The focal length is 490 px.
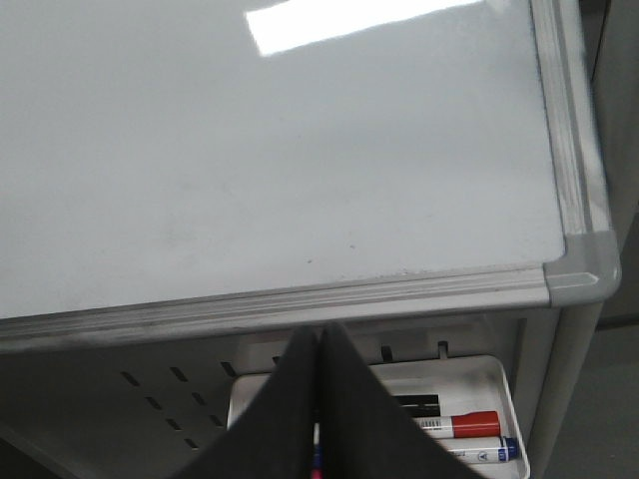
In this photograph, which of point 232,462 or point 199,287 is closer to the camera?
point 232,462

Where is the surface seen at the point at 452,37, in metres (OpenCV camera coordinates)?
(0.062, -0.092, 0.236)

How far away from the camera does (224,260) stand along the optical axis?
0.248 meters

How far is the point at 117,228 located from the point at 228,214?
0.061 metres

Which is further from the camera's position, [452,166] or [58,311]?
[58,311]

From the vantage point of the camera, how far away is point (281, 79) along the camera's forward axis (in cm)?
25.0

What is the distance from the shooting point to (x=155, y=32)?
10.19 inches

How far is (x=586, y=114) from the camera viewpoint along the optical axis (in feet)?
0.720

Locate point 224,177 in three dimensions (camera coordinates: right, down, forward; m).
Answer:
(-0.051, -0.027, 0.252)

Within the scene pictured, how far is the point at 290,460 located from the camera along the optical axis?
64mm

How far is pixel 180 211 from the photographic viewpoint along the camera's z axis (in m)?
0.254

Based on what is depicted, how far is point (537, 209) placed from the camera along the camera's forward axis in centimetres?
22.5

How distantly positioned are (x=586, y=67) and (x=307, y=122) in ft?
0.426

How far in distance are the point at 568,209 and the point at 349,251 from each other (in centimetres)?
10.1

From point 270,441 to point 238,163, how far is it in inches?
7.74

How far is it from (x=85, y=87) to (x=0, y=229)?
3.46 inches

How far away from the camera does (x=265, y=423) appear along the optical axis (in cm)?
7.3

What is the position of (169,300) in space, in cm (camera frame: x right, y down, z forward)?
(-7.8, 3.6, 24.9)

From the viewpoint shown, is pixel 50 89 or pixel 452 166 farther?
pixel 50 89

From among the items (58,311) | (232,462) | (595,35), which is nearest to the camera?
(232,462)

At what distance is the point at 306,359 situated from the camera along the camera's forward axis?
0.093 m

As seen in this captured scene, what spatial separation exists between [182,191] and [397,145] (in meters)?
0.113

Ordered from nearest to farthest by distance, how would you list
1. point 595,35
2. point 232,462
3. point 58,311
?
point 232,462 → point 595,35 → point 58,311
